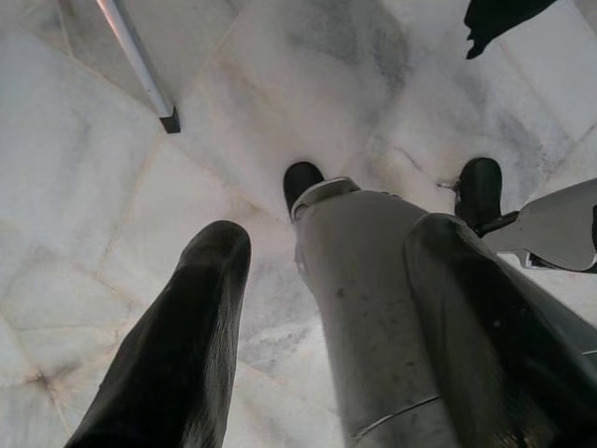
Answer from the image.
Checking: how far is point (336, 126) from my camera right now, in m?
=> approx. 0.583 m
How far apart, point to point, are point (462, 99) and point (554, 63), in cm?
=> approx. 15.0 cm
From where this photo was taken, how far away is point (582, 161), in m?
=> approx. 0.602 m
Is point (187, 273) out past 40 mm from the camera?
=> yes
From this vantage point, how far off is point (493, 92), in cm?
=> approx. 58.1 cm
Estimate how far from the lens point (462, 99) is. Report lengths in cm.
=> approx. 58.1 cm
